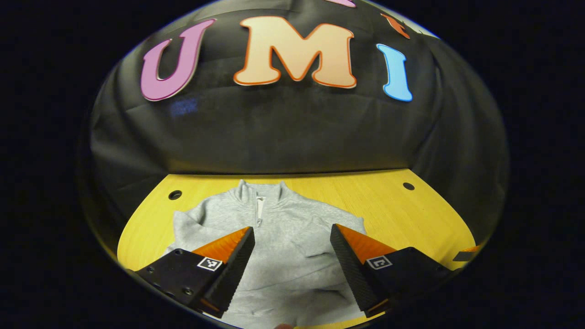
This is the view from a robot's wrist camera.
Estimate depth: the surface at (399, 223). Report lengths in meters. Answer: Looks like 0.35 m.
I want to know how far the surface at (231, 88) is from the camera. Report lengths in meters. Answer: It's about 0.33 m away.
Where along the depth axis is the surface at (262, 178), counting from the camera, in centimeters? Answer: Its depth is about 53 cm.
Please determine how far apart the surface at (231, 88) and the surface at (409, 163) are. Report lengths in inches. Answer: Looks like 34 in.
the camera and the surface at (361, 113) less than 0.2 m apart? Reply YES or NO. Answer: NO.
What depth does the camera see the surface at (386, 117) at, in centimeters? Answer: About 43 cm.
